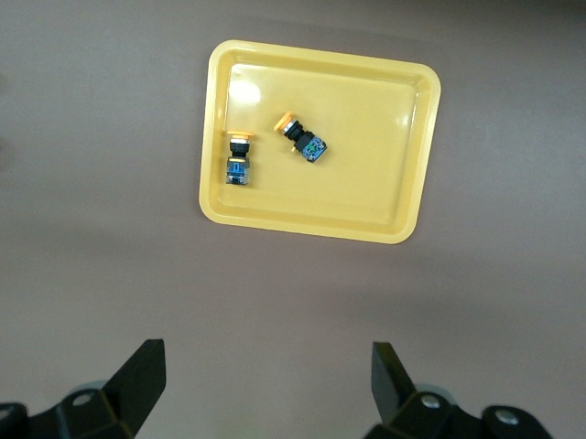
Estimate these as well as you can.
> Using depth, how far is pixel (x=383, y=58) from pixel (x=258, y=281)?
396 mm.
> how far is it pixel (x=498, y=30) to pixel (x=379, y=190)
287 mm.
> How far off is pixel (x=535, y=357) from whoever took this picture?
607 mm.
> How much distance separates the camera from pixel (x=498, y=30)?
513 mm.
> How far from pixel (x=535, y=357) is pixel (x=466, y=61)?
507 mm.
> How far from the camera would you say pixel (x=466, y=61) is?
521 mm.
